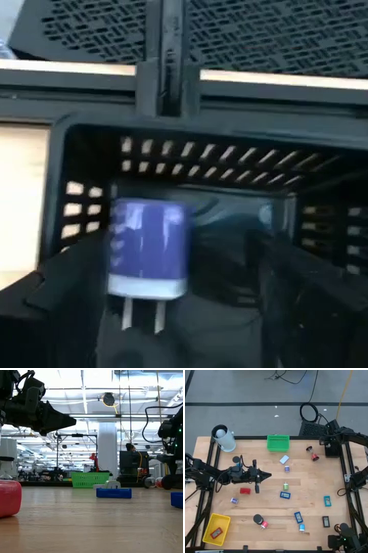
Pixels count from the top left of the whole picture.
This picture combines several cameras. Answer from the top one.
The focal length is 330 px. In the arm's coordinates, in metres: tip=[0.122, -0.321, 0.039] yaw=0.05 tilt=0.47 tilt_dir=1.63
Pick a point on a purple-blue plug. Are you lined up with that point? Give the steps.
Purple-blue plug: at (146, 254)
Spot straight below the gripper: (175, 240)
Gap right in the image ≈ -0.010 m
Gap up in the image ≈ -0.005 m
Image right, in the arm's axes = (cos(yaw), sin(yaw)) = (cos(0.05), sin(0.05)) = (0.999, 0.050)
Image up, in the arm's axes = (-sin(yaw), cos(yaw)) = (-0.050, 0.999)
Move = gap right · image right + gap up · image up = -0.010 · (0.999, 0.050) + (-0.005) · (-0.050, 0.999) = (-0.010, -0.005) m
New position = tip + move = (0.122, -0.321) + (-0.010, -0.005) = (0.112, -0.326) m
Distance to move = √((-0.010)² + (-0.005)²) = 0.011 m
Lined up (within 0.02 m)? 0.011 < 0.02, so yes
